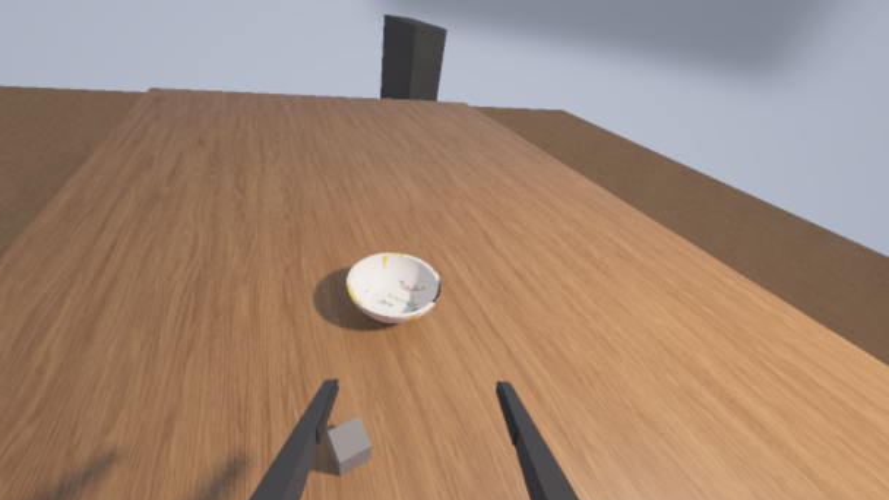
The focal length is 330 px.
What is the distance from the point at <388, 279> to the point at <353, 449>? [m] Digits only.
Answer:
0.194
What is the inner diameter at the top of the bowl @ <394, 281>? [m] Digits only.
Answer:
0.093
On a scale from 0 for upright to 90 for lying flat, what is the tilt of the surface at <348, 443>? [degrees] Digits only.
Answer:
90
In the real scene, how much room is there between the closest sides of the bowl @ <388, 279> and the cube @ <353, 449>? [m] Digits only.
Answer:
0.092
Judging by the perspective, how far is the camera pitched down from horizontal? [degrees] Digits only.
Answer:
35
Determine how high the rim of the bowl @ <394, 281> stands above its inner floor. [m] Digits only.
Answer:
0.032
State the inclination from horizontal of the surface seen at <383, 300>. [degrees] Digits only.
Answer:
0
